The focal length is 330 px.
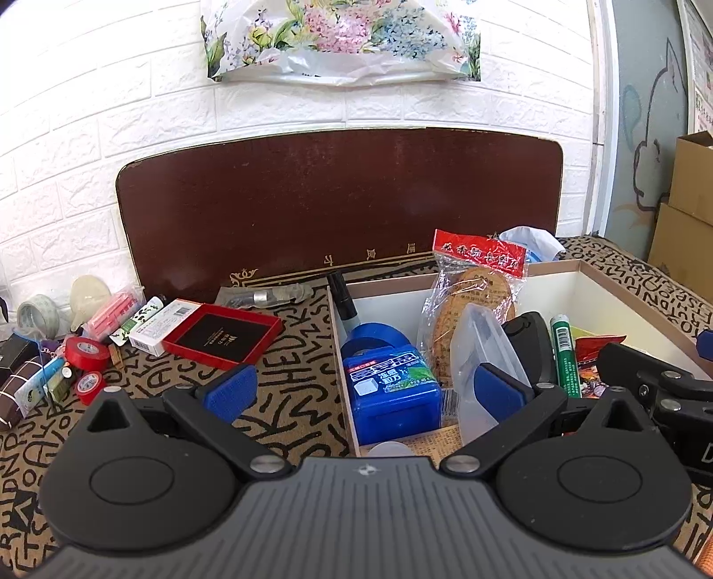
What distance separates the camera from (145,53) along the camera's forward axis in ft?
1.09

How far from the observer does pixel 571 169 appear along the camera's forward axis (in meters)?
0.61

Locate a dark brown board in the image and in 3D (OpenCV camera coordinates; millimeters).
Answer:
[338, 200], at (-37, -126, 488)

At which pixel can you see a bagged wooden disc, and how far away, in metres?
(476, 294), 0.273 metres

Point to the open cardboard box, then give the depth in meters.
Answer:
[602,289], 0.276 meters

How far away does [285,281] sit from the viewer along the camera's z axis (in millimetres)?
519

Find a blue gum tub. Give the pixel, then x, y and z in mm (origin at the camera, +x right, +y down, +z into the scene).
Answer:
(393,392), at (16, 59, 170)

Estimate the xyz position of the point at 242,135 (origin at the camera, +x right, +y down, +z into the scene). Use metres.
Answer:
(-0.180, -0.220, 0.429)

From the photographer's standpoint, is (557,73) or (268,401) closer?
(268,401)

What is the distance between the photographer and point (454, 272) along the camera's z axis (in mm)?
290

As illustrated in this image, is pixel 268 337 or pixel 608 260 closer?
pixel 268 337

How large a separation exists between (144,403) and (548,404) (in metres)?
0.12

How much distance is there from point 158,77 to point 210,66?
11.5 centimetres

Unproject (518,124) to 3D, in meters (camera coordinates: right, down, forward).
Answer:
(0.297, -0.304, 0.527)

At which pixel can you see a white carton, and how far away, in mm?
[160, 324], 417 mm

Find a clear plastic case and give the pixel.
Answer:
(466, 375)

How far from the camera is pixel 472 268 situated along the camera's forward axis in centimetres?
28.8

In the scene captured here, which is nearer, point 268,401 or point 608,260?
point 268,401

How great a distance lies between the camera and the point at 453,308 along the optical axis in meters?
0.26

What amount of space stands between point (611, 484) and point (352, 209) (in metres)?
0.49

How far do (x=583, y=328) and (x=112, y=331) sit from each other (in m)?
0.63

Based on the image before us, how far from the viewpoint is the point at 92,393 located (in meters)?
0.28

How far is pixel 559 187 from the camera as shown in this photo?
1.929ft
